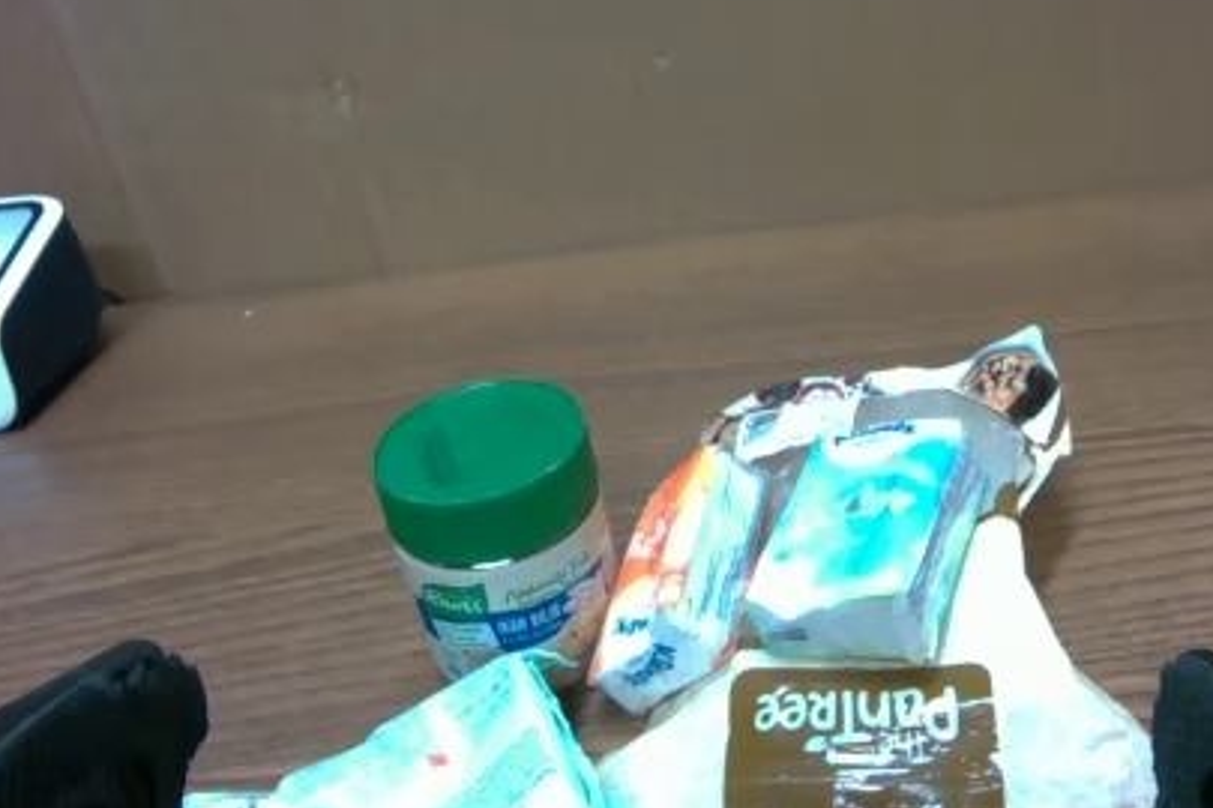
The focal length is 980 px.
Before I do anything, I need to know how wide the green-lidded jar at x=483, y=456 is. around 6.0 centimetres
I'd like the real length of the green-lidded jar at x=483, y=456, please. around 8.4 centimetres
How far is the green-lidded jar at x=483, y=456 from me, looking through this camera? around 28.6 centimetres
